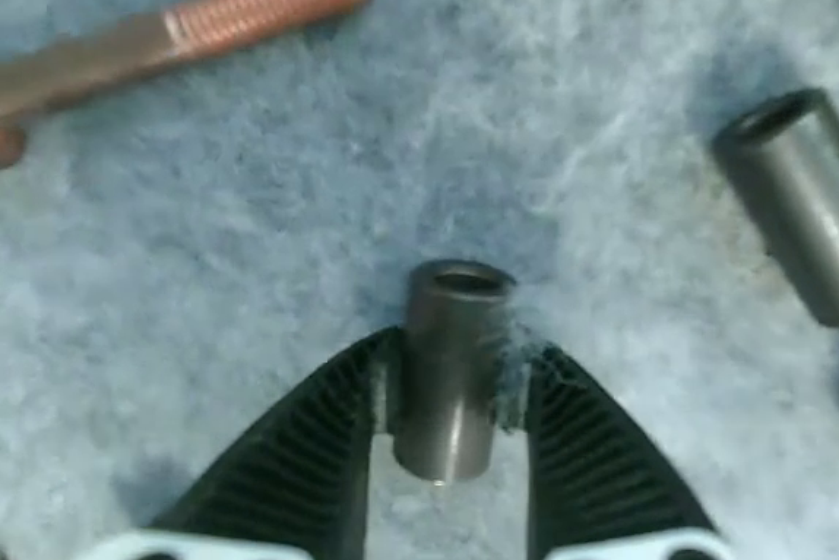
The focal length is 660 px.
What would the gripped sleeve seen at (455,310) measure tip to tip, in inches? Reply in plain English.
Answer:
The maximum extent of the gripped sleeve seen at (455,310) is roughly 1.5in.
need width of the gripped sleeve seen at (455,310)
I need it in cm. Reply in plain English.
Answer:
The gripped sleeve seen at (455,310) is approximately 1.7cm in width.
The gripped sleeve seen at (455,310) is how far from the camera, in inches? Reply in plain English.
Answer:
The gripped sleeve seen at (455,310) sits 3.9in from the camera.
